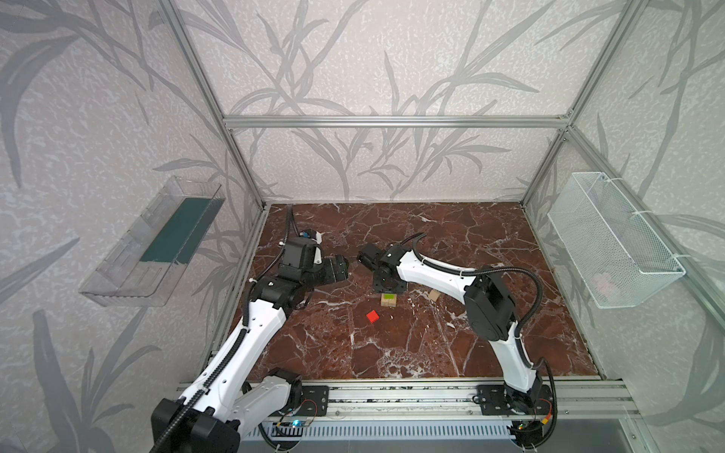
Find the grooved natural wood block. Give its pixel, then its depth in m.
(386, 299), 0.913 m
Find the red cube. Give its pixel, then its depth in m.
(372, 315), 0.898 m
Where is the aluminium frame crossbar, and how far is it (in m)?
(228, 122), 0.956 m
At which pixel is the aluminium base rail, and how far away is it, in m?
(409, 399), 0.766 m
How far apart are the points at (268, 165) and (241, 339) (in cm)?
83.0
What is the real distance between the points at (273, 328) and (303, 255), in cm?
15.5
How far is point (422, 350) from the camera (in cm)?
84.5
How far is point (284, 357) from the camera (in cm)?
83.2
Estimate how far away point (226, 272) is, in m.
1.026
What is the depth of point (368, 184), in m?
1.213
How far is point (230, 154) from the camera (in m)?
1.041
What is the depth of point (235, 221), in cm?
109.2
